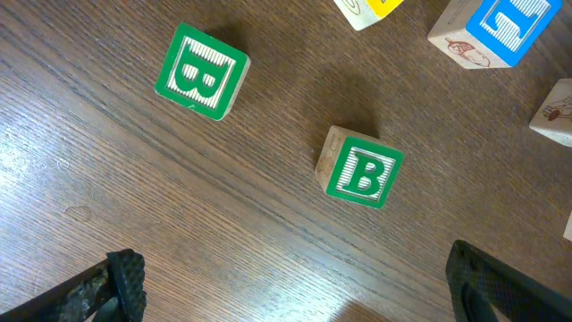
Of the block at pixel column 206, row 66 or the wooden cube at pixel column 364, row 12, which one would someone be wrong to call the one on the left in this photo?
The wooden cube
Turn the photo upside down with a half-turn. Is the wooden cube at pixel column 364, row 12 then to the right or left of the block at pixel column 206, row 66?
Left
